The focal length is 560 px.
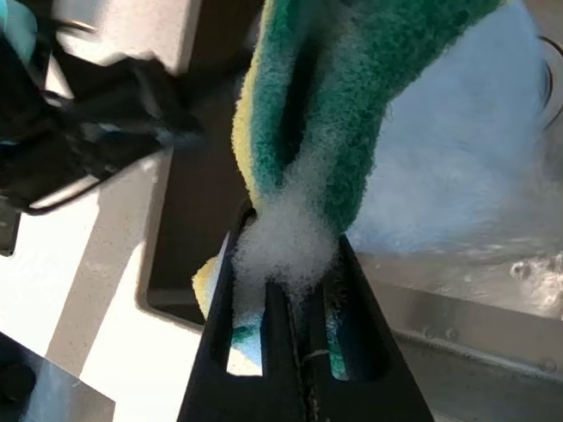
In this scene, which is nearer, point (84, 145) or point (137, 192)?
point (84, 145)

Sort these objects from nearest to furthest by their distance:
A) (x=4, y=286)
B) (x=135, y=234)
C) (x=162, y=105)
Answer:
(x=162, y=105) < (x=135, y=234) < (x=4, y=286)

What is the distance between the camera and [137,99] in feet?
1.214

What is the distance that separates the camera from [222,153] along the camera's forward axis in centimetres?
62.2

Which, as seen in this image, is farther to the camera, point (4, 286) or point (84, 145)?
point (4, 286)

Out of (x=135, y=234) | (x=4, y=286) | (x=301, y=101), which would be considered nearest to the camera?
(x=301, y=101)

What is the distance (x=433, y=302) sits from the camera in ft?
1.945

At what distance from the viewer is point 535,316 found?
0.530 meters

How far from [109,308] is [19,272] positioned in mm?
223

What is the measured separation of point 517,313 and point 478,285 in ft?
0.143

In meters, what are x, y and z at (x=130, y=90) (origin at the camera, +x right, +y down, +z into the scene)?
(-0.102, -0.081, 0.369)

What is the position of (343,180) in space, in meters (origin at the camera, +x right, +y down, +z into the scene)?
(0.011, -0.006, 0.105)

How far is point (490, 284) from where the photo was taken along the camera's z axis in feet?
1.834

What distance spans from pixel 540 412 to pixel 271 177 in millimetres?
387

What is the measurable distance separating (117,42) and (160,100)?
13.24 inches

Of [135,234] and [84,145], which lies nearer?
[84,145]

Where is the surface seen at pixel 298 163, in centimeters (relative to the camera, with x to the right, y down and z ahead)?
(0.3, -0.9, 10.5)

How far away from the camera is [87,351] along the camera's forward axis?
0.605m

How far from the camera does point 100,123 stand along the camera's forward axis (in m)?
0.372

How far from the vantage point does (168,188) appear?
576mm

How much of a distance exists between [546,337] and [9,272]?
663 mm

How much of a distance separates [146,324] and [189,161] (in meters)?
0.177

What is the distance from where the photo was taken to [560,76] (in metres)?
0.548
